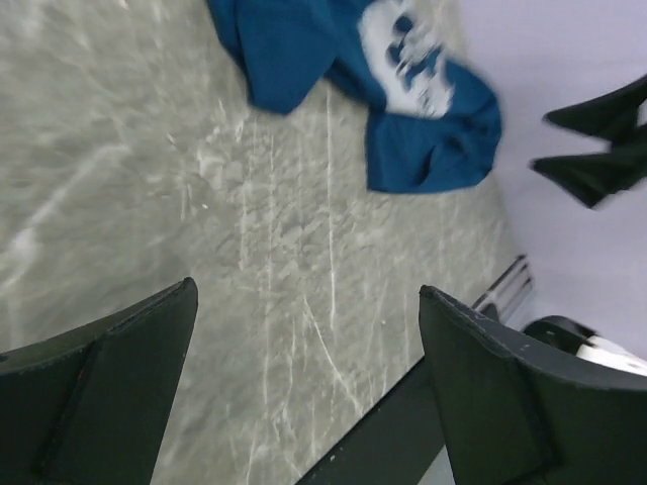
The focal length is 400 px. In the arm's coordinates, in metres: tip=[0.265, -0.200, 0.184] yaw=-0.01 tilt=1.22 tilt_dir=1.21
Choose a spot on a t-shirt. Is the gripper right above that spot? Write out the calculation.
T-shirt: pixel (404, 91)
Going straight down, the gripper lands at: (141, 304)
Offset right in the image ≈ 0.264 m
Offset up in the image ≈ 0.264 m
Image right, in the arm's axes = (cos(yaw), sin(yaw)) = (cos(-0.01), sin(-0.01)) = (1.000, -0.010)
Image up, in the arm's axes = (-sin(yaw), cos(yaw)) = (0.010, 1.000)
Move = offset right × image right + offset up × image up = 0.264 × (1.000, -0.010) + 0.264 × (0.010, 1.000) = (0.267, 0.261) m
New position = tip + move = (0.265, -0.200) + (0.267, 0.261) = (0.532, 0.061) m
Length of the move = √(0.267² + 0.261²) = 0.373 m
Lined up (within 0.02 m)? 0.373 ≥ 0.02, so no
